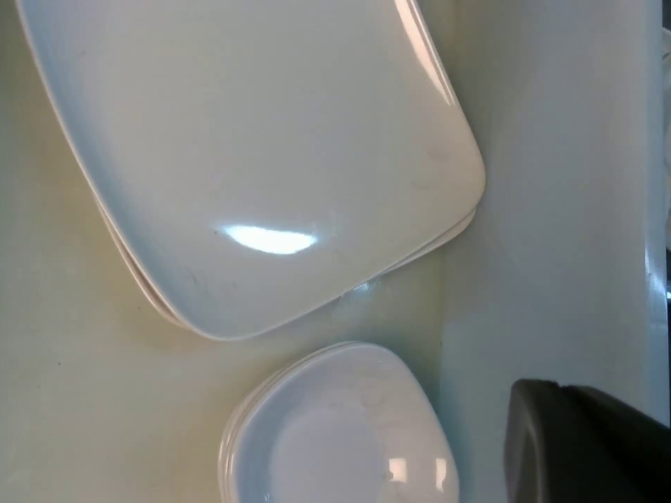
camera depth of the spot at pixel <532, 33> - 40 cm
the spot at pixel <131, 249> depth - 31 cm
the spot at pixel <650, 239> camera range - 31 cm
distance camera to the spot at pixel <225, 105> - 35 cm
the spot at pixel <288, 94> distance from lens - 37 cm
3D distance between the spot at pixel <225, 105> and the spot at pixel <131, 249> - 10 cm
